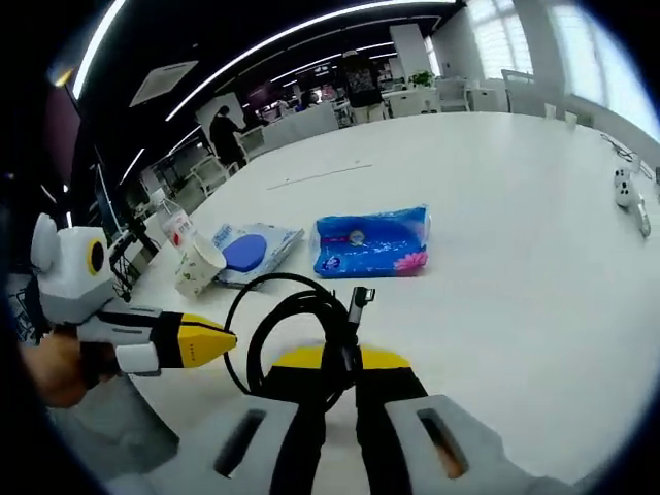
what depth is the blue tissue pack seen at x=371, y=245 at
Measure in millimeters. 251
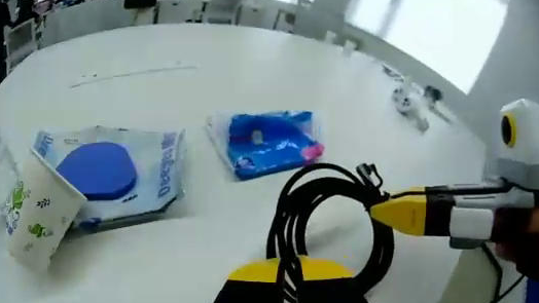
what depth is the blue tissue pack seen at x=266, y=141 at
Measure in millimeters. 273
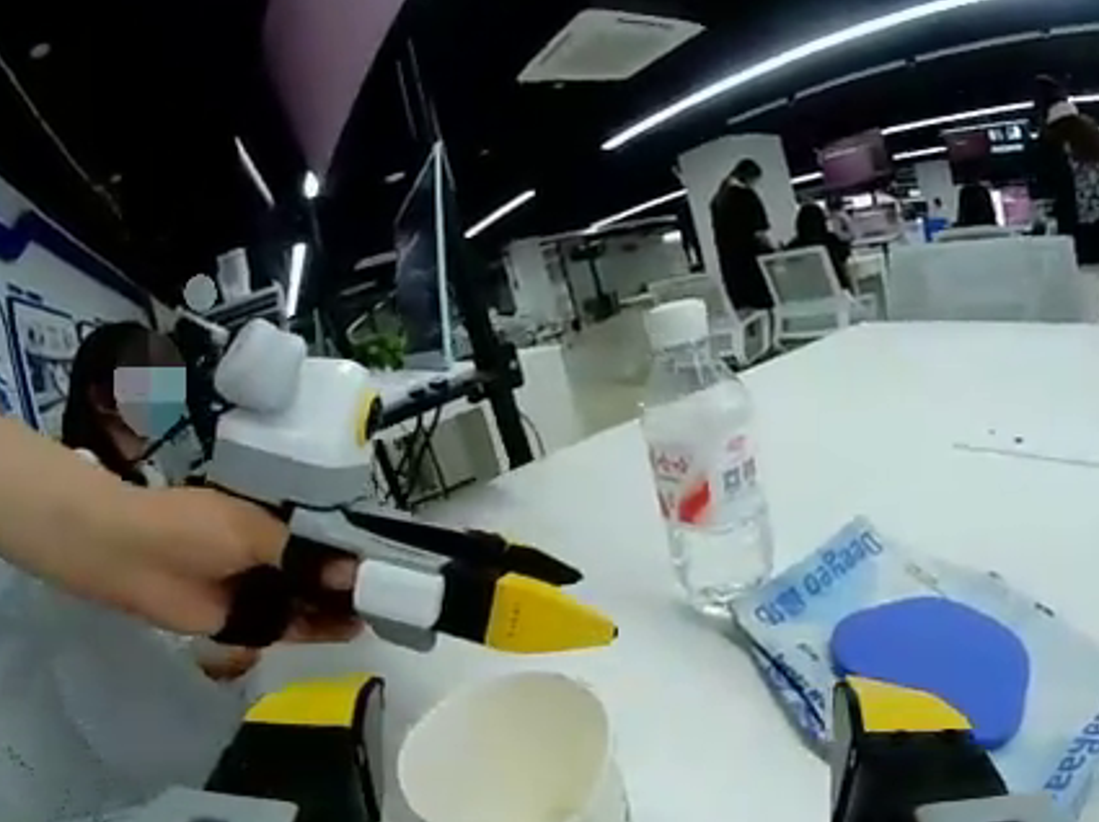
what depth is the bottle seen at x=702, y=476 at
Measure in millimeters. 273
